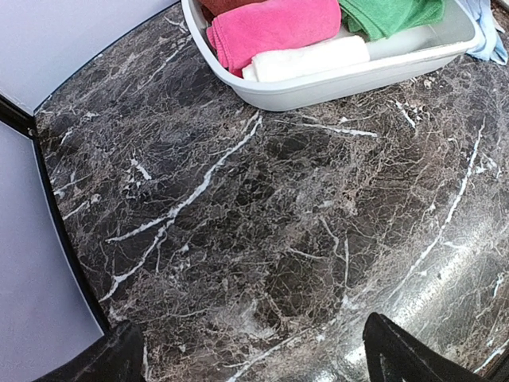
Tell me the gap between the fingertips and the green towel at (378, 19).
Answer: About 34.3 centimeters.
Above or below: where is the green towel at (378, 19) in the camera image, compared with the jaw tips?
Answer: Above.
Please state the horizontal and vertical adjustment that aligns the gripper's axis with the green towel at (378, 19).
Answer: Right 15.3 centimeters, up 17.1 centimeters.
